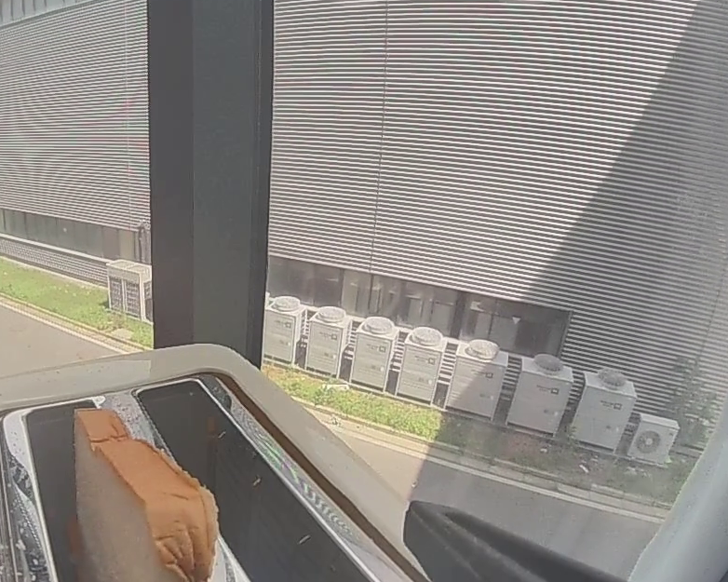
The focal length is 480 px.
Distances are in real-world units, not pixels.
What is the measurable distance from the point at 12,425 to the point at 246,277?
1.522ft

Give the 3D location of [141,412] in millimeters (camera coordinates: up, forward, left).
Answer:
(-44, 155, 75)

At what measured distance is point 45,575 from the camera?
8.8 centimetres

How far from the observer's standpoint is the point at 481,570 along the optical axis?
0.086 meters

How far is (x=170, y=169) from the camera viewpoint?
48.5 cm

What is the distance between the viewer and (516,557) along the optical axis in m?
0.084

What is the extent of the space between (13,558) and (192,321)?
459mm

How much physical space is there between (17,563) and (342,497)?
9.1 cm

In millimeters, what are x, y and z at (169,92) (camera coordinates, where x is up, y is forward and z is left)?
(214, 459, 195)

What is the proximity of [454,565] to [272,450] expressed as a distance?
0.077 m

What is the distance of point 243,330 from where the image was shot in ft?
1.984

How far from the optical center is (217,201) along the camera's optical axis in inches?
20.45

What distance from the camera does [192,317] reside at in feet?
1.741

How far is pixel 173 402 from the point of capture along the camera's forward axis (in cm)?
16.5

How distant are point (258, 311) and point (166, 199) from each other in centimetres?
19.0

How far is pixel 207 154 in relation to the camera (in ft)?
1.609

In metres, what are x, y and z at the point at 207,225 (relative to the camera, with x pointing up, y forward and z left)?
(0.073, 0.515, 0.171)

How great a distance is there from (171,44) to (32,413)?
0.439m
